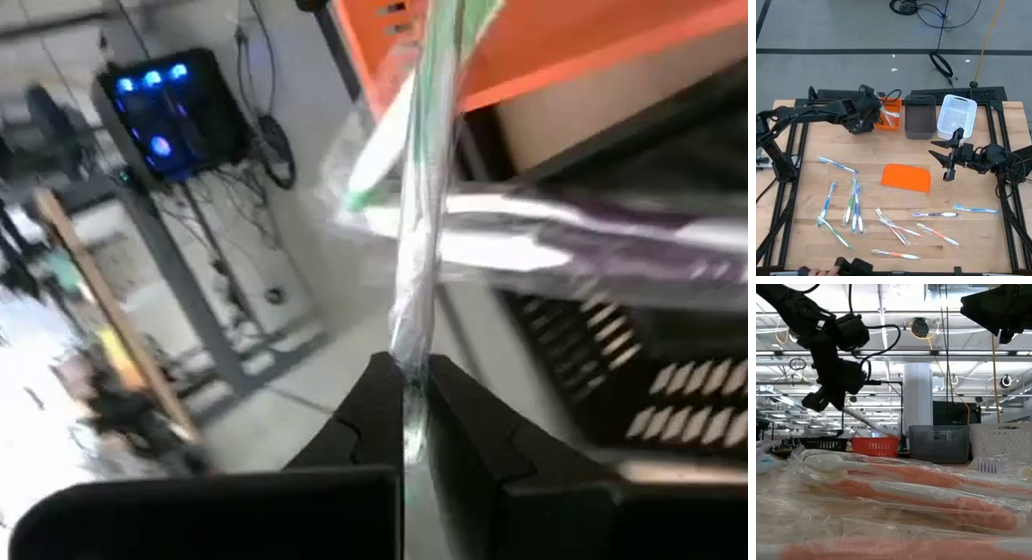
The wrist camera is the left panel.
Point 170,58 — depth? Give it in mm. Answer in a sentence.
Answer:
From the lens, point 170,58 is about 2035 mm away.
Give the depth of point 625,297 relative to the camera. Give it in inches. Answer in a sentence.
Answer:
Point 625,297 has a depth from the camera of 6.1 in.
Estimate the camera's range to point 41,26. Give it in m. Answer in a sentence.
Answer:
In this image, the depth of point 41,26 is roughly 2.316 m.
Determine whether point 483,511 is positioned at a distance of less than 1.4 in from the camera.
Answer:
Nope.
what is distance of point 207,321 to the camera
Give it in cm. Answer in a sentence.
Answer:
From the viewpoint of this photo, point 207,321 is 256.9 cm away.
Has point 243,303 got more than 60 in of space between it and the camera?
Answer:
Yep.
